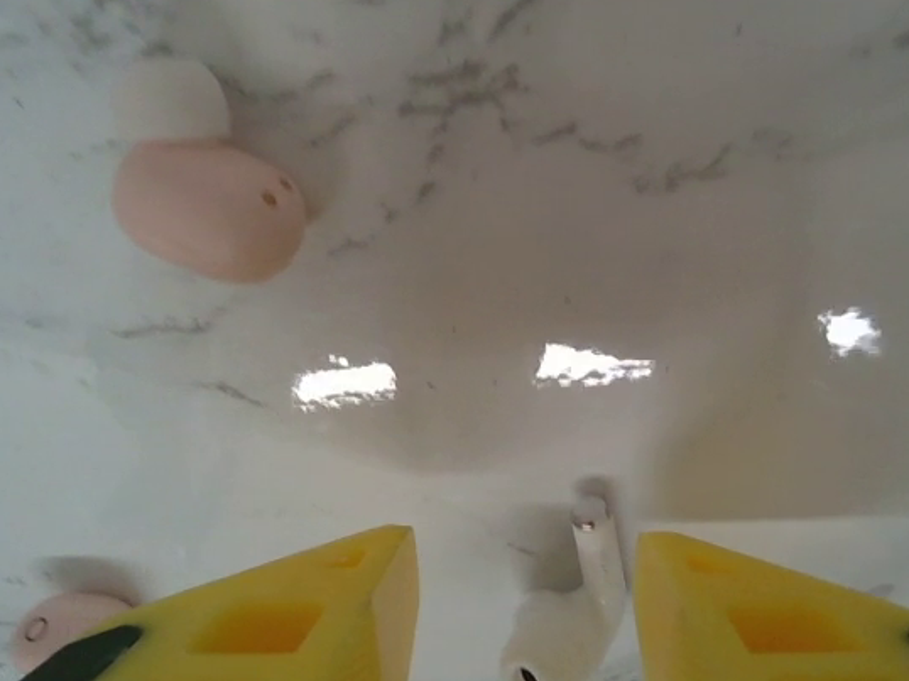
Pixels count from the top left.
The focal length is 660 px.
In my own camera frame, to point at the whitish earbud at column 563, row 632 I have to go down.
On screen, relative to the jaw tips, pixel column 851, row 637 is lower.
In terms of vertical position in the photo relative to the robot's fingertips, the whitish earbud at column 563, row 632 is further down.
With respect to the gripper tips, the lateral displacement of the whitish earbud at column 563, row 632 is 0.5 cm to the right.
